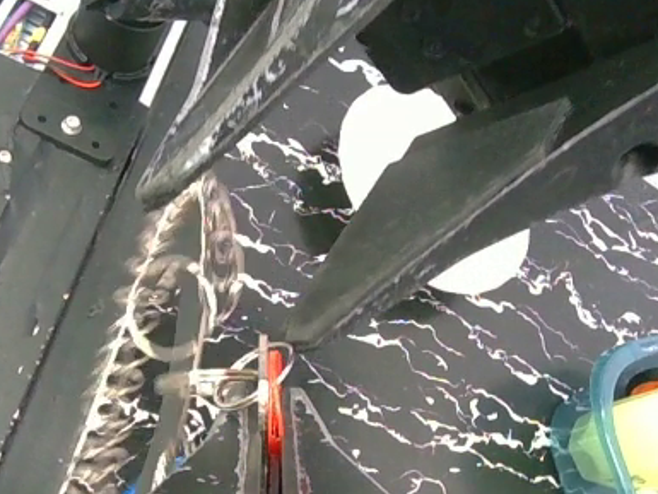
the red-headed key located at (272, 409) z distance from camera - 0.122 m.
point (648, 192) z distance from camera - 0.872 m.
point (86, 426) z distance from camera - 0.407 m.
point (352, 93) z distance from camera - 0.665 m.
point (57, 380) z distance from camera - 0.412 m.
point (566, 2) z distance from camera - 0.147 m.
